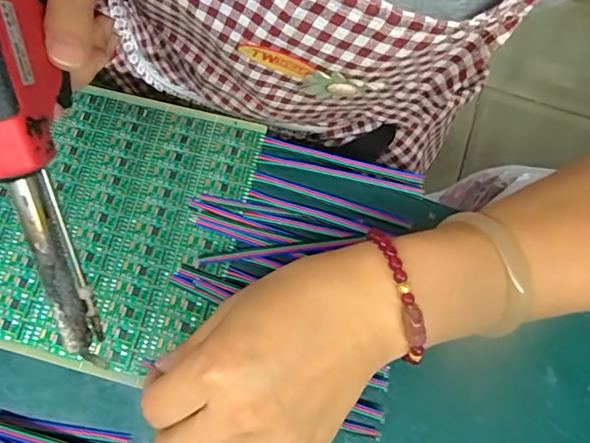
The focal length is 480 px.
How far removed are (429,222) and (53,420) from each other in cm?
23.5

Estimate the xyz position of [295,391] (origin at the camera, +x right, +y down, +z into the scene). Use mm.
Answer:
(-1, 69, 206)

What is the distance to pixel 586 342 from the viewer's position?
288 millimetres

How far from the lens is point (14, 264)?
269 mm

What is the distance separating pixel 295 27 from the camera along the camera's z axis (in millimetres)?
218

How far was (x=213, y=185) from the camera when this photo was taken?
290mm

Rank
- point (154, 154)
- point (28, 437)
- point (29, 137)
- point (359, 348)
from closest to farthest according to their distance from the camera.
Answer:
point (29, 137), point (359, 348), point (28, 437), point (154, 154)

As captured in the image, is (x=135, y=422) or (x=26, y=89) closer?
(x=26, y=89)

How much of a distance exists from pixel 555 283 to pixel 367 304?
0.088 metres

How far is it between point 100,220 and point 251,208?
0.091 meters

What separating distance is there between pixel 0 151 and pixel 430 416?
24.5cm

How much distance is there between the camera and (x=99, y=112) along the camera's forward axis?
0.293 m

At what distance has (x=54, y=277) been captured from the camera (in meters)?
0.202

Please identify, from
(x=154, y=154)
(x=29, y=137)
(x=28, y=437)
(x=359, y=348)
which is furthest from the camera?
(x=154, y=154)

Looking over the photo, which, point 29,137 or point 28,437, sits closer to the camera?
point 29,137

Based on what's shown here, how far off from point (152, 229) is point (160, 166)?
4.0 cm

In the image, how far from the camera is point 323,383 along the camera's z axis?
8.39 inches

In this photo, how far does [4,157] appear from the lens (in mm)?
173

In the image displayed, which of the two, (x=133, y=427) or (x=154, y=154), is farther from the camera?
(x=154, y=154)

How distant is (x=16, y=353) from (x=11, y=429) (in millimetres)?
38

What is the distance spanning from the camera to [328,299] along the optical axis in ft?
0.712

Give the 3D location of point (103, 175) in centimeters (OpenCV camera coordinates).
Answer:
(-11.8, -2.9, 28.6)

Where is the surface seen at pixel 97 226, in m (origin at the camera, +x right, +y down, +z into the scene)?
(-0.119, 0.003, 0.278)
